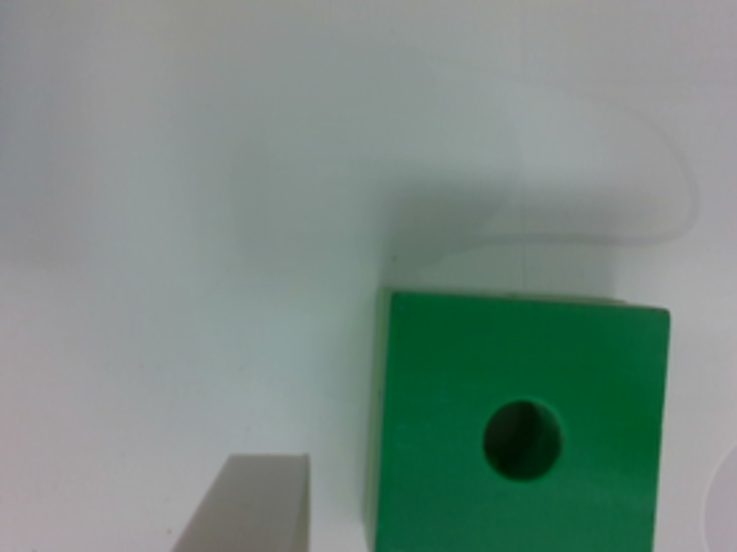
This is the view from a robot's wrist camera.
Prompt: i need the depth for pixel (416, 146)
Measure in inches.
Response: Depth: 8 in.

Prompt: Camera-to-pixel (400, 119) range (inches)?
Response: Approximately 8 in.

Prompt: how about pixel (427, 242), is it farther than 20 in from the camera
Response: nope

